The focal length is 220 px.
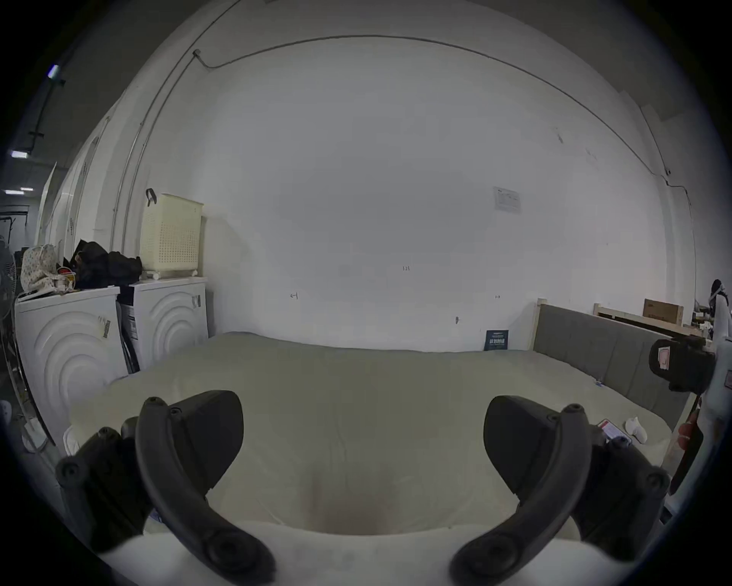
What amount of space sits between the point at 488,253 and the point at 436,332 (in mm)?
587

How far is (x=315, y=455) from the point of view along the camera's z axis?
1.312ft

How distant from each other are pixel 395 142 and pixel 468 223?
675mm

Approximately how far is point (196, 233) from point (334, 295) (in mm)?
1029

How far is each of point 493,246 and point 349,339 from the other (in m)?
1.054

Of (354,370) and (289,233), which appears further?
(289,233)

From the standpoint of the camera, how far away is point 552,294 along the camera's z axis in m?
1.190

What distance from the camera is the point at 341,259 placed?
1.209 m

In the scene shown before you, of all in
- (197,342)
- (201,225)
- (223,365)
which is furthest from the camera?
(201,225)

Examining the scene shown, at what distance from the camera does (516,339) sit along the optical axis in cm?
122.4

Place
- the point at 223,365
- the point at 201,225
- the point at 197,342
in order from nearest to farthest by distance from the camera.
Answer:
1. the point at 223,365
2. the point at 197,342
3. the point at 201,225

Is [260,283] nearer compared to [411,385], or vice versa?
[411,385]

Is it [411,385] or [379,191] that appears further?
[379,191]

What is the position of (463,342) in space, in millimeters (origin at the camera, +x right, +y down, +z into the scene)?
(601, 303, 1237)

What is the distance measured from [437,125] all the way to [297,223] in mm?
1128

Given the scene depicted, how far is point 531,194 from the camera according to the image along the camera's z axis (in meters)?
1.133

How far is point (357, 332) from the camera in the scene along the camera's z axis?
124.1 centimetres

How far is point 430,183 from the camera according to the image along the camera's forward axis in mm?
1151

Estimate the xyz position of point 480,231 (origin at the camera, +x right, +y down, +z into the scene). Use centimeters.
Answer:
(69.7, -38.2, 117.3)

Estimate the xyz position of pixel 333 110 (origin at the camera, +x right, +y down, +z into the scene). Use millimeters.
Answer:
(-220, -1235, 1100)

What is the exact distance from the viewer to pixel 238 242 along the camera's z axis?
121.9 centimetres

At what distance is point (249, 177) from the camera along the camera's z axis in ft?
3.830

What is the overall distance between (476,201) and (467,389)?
107.3cm
